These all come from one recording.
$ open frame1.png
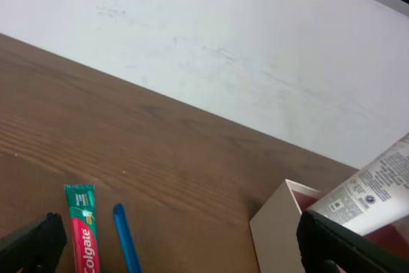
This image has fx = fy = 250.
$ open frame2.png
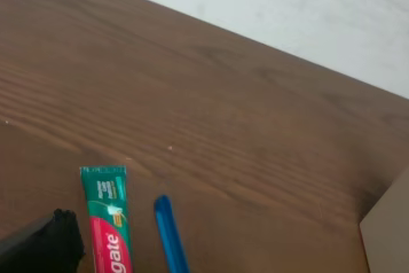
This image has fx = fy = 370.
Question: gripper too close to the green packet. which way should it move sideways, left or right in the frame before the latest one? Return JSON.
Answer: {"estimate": "right"}

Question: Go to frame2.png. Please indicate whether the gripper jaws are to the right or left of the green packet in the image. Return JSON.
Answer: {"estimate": "right"}

